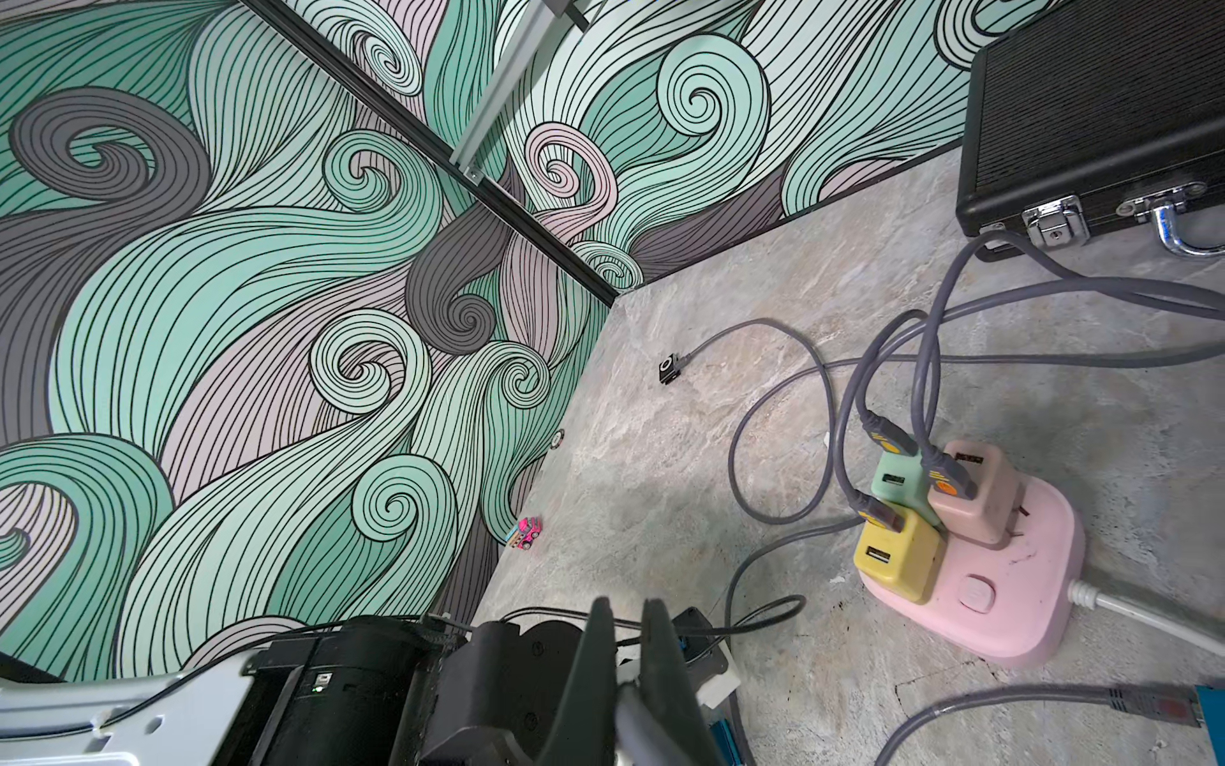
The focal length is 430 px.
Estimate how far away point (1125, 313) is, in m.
0.276
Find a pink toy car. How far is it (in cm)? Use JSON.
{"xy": [525, 533], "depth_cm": 66.7}
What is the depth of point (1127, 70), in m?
0.291
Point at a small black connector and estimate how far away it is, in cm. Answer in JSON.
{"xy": [670, 368], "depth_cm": 60.9}
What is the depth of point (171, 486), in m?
0.556
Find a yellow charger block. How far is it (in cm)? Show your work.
Location: (899, 560)
Endpoints: (883, 586), (920, 517)
Span in pixels = sqrt((920 - 883)^2 + (586 - 517)^2) = 78 px
Real span ≈ 4.2 cm
Distance from the camera = focal length * real span / span in pixels = 430 * 4.2 / 78 = 23.2 cm
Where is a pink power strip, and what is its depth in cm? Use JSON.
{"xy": [997, 604], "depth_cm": 22.9}
